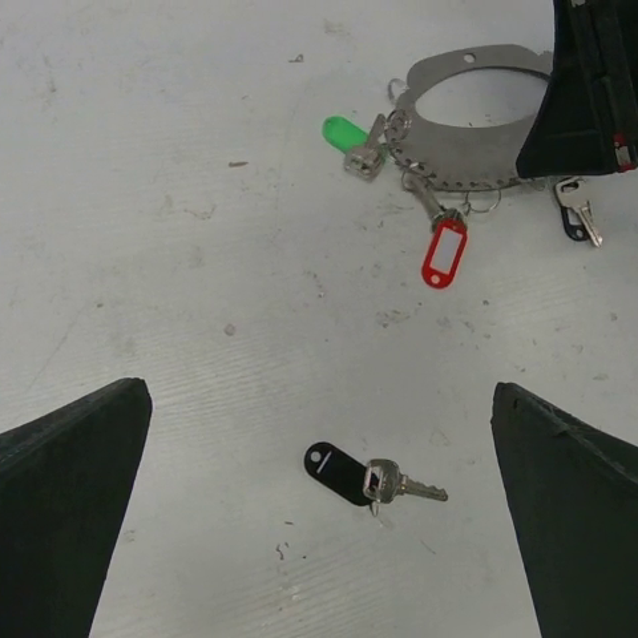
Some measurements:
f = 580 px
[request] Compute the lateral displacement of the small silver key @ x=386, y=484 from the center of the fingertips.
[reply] right: 3.3 centimeters
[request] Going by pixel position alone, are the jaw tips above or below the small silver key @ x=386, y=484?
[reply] above
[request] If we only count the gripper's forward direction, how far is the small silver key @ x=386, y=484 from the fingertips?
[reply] 6.1 centimeters
